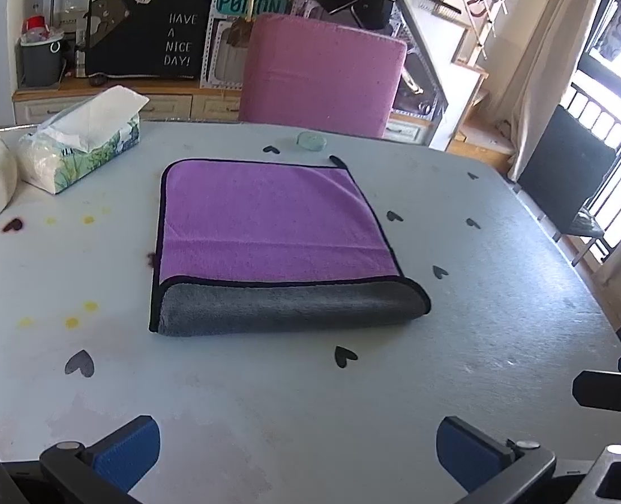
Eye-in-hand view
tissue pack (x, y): (x=83, y=140)
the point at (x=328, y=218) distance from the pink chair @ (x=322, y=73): 1.556 m.
